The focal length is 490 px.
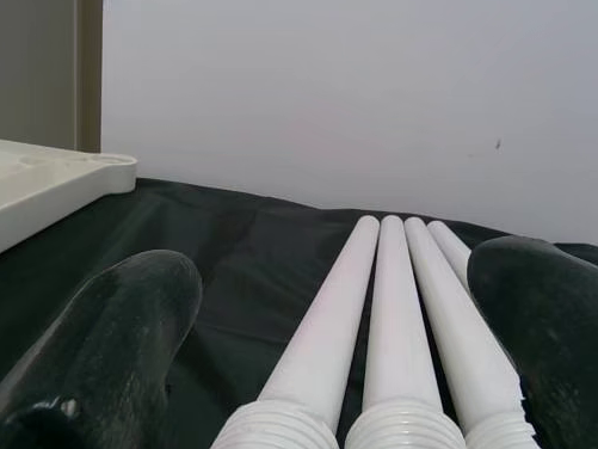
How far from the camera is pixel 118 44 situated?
2.053ft

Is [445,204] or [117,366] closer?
[117,366]

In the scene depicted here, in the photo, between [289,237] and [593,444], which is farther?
[289,237]

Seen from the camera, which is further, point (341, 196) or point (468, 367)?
point (341, 196)

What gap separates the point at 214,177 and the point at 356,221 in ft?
0.68

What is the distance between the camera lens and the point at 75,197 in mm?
474

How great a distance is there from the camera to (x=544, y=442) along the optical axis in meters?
0.08

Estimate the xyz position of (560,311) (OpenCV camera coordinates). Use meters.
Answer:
(0.039, 0.013, 0.072)

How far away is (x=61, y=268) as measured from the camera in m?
0.34

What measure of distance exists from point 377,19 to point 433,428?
537 millimetres

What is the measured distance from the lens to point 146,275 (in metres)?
0.08

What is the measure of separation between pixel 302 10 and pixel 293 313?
0.43 m

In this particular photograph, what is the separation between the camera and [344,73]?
2.001 feet

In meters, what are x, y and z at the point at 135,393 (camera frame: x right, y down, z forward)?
(-0.022, 0.023, 0.065)

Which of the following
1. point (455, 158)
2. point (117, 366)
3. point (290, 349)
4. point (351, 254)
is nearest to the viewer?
point (117, 366)

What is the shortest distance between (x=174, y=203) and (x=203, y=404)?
334 mm

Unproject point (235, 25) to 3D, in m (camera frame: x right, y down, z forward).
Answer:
(-0.081, -0.253, 0.605)

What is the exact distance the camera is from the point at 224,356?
0.25 m

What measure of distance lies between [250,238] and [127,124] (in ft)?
1.02

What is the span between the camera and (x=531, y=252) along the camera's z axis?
3.32 inches

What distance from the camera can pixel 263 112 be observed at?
0.63 meters

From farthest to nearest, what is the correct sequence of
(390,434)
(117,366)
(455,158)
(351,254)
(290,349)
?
(455,158)
(351,254)
(290,349)
(390,434)
(117,366)
